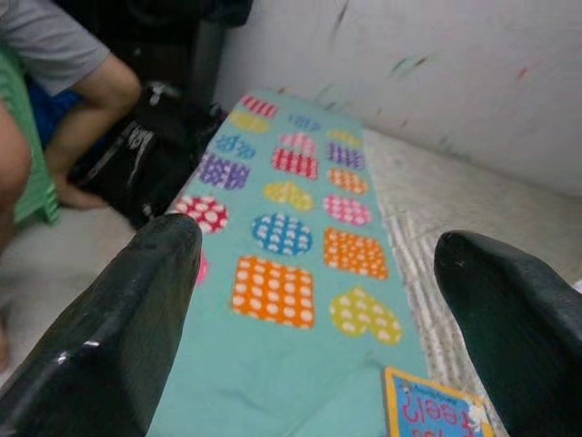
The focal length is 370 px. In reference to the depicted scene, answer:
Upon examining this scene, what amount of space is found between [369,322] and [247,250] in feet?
0.798

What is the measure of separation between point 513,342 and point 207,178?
2.575 feet

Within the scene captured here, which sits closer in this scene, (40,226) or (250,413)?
(250,413)

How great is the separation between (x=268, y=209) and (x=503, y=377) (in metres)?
0.731

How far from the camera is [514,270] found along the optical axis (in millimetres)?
73

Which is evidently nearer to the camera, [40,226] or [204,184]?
[204,184]

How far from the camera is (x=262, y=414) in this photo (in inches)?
16.69

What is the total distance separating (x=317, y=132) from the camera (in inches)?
49.44

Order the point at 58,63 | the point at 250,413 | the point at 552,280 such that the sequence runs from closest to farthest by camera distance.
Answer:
1. the point at 552,280
2. the point at 250,413
3. the point at 58,63

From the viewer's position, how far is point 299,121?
1.288 meters

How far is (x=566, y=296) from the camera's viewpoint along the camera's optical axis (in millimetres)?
65

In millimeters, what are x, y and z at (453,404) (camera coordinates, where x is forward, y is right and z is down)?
(522, 219, 258)

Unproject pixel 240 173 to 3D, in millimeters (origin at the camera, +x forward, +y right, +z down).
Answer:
(876, -134, -112)

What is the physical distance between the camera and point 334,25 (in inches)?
53.38

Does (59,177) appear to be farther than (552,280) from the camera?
Yes

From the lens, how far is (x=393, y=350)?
22.90 inches

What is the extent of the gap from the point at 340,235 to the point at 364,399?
0.375 meters

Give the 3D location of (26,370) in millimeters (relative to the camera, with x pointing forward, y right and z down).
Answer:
(53, -38, 21)

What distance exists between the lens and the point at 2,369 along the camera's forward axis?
30.50 inches

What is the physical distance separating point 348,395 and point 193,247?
455 millimetres

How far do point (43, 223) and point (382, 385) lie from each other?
1063mm

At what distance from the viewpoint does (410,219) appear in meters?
0.966

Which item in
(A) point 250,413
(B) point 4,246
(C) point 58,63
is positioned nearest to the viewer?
(A) point 250,413
